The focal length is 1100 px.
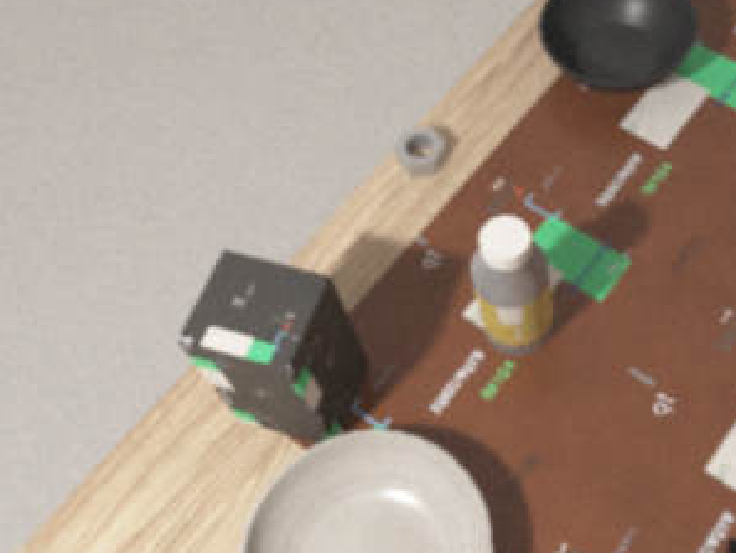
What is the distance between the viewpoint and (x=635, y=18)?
83.7 centimetres

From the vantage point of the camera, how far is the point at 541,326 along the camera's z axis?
701 mm

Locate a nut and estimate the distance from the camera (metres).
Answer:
(420, 142), 0.817 metres

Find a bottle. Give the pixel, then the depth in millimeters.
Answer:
(511,286), 652 millimeters

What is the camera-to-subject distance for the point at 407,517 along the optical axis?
682mm

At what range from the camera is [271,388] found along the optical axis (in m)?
0.653

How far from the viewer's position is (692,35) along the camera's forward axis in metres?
0.782

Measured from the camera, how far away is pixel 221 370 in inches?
25.88

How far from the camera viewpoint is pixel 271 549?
26.58 inches

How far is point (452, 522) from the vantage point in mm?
668
